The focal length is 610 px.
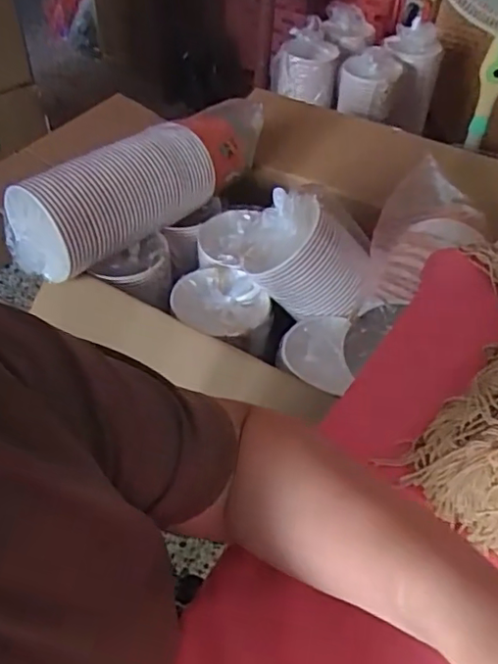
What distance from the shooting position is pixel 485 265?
607 mm

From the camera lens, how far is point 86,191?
3.285 ft

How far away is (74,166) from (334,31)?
1258 millimetres

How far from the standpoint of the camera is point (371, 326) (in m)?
0.82

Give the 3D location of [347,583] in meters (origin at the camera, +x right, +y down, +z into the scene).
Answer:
(0.048, 0.122, 0.293)

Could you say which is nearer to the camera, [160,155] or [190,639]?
[190,639]

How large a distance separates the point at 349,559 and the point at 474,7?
4.256 feet

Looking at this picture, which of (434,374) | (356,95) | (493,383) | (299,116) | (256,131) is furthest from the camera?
(356,95)

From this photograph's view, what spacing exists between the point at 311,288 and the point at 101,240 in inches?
13.89

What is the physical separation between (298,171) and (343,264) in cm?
38.6

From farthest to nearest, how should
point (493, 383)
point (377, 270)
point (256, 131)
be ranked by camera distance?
point (256, 131) → point (377, 270) → point (493, 383)

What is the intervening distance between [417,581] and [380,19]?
8.419 feet

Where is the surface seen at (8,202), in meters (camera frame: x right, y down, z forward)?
(-0.389, -0.210, 0.972)

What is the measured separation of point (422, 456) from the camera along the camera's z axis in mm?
454

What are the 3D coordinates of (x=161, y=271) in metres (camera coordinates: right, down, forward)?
(-0.158, -0.108, 1.087)

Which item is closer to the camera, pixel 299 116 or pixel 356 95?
pixel 299 116

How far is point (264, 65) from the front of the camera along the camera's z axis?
240.5cm

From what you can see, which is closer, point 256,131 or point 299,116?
point 256,131

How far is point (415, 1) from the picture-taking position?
2.22m

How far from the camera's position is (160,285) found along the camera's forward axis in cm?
108.8

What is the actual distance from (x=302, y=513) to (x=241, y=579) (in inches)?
3.69

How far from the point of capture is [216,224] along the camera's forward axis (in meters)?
1.17

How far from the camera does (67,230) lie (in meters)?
0.97
